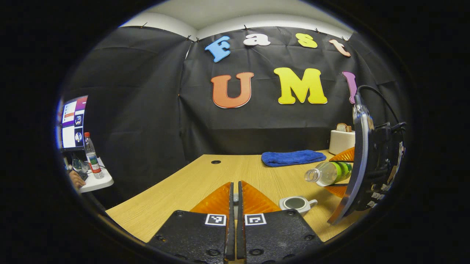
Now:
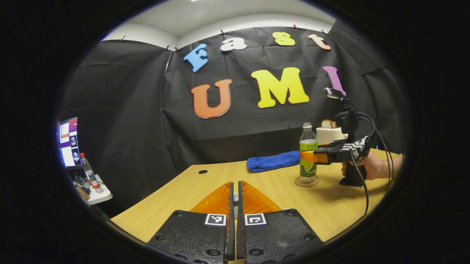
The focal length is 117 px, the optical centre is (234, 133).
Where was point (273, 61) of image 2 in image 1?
[295, 61]
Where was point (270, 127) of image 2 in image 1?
[287, 124]
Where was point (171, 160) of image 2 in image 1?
[182, 148]
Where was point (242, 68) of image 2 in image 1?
[265, 63]
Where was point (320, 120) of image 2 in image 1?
[336, 122]
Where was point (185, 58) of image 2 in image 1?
[207, 48]
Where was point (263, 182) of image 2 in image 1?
[278, 177]
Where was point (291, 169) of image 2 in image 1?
[306, 166]
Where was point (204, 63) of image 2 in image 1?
[226, 54]
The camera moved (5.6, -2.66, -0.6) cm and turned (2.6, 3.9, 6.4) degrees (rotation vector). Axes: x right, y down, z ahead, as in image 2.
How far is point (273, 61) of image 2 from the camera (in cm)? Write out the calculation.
Same point in image 1: (295, 61)
Lens distortion: too large to triangulate
Depth: about 67.6 cm
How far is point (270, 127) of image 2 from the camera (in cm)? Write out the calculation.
Same point in image 1: (287, 124)
Lens distortion: small
With the camera's turn undone = (287, 124) rotated by (-2.6, -3.9, -6.4) degrees = (277, 124)
Disparity in x = 277 - 270 = 7 px, too small to triangulate
Depth: about 70.8 cm
